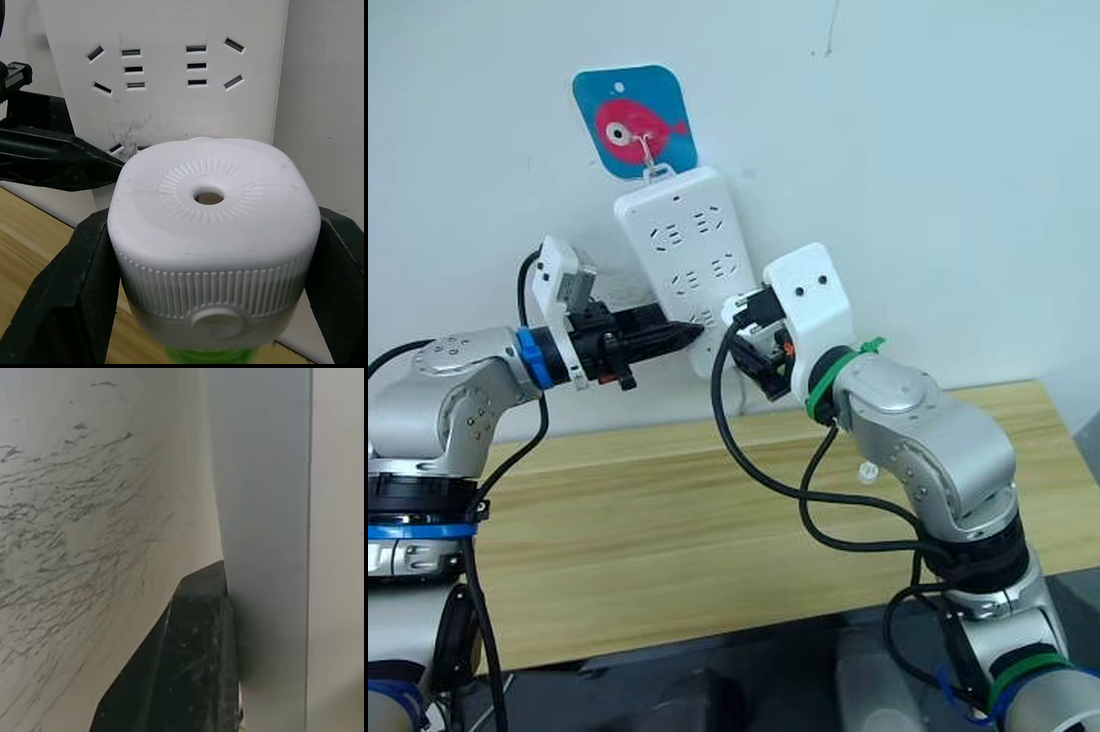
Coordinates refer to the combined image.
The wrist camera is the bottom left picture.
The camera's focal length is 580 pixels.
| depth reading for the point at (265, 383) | 2 in. |
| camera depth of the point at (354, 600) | 3 in. |
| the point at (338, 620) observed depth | 3 in. |
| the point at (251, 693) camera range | 3 in. |
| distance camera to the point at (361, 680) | 3 in. |
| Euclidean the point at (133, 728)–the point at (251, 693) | 1 in. |
